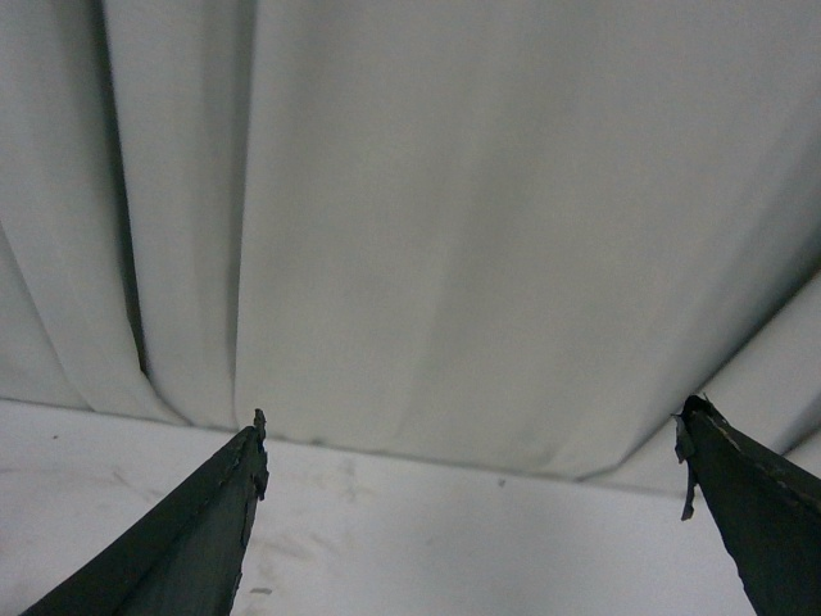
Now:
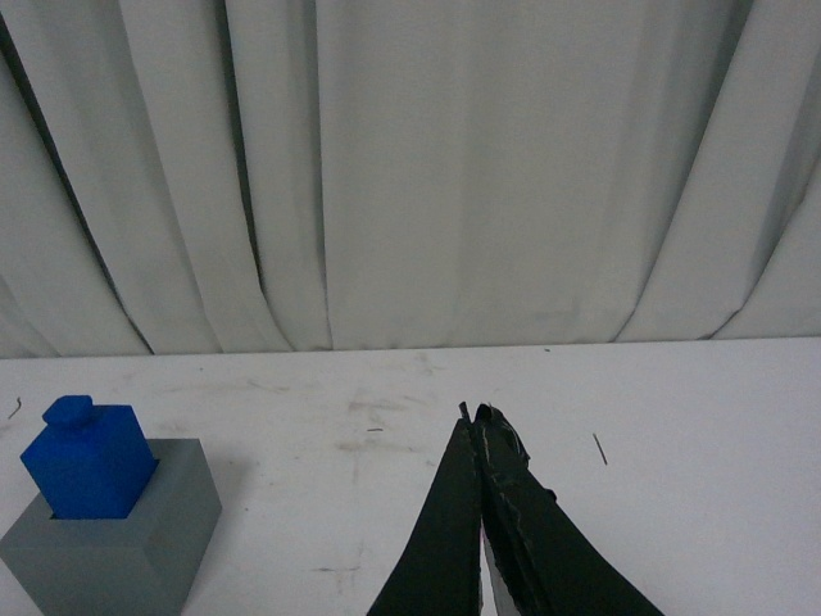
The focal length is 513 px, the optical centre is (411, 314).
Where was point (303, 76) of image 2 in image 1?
[226, 129]
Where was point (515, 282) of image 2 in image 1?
[481, 418]
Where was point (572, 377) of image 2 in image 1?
[524, 535]
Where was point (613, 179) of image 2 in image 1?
[640, 340]
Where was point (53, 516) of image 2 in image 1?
out of view
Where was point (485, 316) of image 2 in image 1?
[436, 440]
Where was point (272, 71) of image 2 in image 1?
[174, 114]
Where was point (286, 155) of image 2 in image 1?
[189, 231]
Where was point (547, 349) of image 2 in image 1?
[501, 480]
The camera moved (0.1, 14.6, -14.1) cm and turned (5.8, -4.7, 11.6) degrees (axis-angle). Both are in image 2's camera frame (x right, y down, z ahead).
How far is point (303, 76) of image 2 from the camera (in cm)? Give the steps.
Same point in image 1: (226, 129)
Lens distortion: small
Corrected for the turn = (226, 129) rotated by (-5.8, 4.7, -11.6) degrees = (250, 224)
Shift in y = 224 − 76 = 148 px
Pixels from centre = 224 − 314 = -90 px
Depth = (focal length × move down − pixels from centre × move ahead) ÷ shift = (513 × 14.6 − (-90) × (-14.1)) ÷ 148 = (7489.8 − 1269) ÷ 148 = 6220.8 ÷ 148 = 42.0 cm
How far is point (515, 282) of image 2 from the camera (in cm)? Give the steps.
Same point in image 1: (481, 418)
Lens distortion: small
Corrected for the turn = (481, 418) rotated by (-5.8, 4.7, -11.6) degrees = (552, 454)
Shift in y = 454 − 282 = 172 px
Pixels from centre = 454 − 314 = 140 px
Depth = (focal length × move down − pixels from centre × move ahead) ÷ shift = (513 × 14.6 − 140 × (-14.1)) ÷ 172 = (7489.8 − (-1974)) ÷ 172 = 9463.8 ÷ 172 = 55.0 cm
